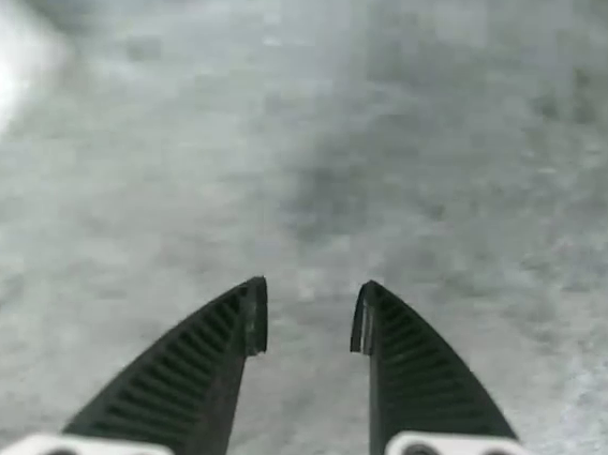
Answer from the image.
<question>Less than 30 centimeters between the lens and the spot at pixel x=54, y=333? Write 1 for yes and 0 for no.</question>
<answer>1</answer>
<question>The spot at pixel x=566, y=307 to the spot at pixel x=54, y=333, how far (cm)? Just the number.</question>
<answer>16.8</answer>
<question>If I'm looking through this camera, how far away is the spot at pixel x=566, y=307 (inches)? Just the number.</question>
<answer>5.9</answer>
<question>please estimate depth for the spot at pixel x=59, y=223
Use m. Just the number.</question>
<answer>0.143</answer>
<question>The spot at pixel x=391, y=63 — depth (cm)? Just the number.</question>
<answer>11.0</answer>
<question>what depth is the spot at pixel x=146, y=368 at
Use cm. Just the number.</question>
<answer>9.5</answer>
